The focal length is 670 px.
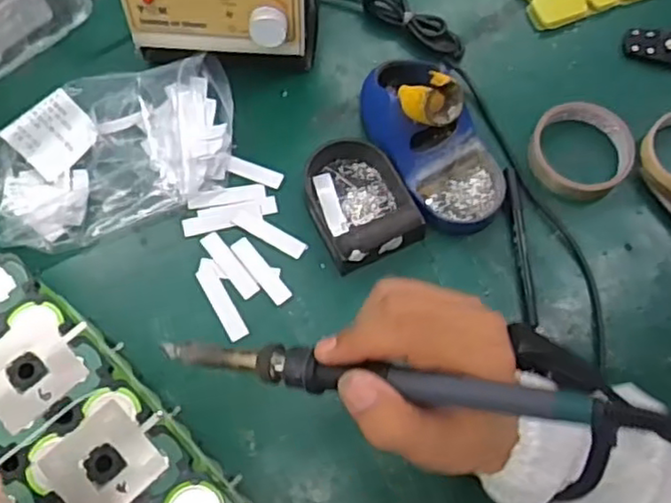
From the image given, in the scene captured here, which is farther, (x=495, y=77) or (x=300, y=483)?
(x=495, y=77)

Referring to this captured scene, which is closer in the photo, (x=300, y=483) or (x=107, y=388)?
(x=107, y=388)

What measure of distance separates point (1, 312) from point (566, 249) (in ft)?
1.347

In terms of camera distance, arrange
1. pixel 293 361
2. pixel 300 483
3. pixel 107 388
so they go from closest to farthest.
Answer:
pixel 293 361, pixel 107 388, pixel 300 483

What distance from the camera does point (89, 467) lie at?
13.79 inches

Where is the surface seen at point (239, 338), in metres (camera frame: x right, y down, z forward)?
(-0.073, 0.068, 0.516)

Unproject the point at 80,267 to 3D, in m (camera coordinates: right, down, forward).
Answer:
(-0.204, 0.014, 0.541)

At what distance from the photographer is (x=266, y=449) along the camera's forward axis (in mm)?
484

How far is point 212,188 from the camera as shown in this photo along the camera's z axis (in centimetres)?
56.0

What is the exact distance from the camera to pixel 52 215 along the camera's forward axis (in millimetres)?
550

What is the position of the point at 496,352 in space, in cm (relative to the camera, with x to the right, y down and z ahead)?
(7.2, 4.5, 29.1)

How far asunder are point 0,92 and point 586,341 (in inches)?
21.20

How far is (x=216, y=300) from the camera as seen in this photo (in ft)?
1.732

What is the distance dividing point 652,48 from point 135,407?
1.719 ft

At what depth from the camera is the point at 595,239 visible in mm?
543

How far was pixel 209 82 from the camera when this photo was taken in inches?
22.58

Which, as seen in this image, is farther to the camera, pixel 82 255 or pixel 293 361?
pixel 82 255

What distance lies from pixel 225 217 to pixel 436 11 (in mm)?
287

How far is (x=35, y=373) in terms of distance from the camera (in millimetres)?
369

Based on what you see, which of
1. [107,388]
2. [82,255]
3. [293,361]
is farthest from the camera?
[82,255]

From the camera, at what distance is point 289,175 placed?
566 millimetres

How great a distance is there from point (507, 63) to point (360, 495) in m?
0.395

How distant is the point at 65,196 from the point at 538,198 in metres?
0.391
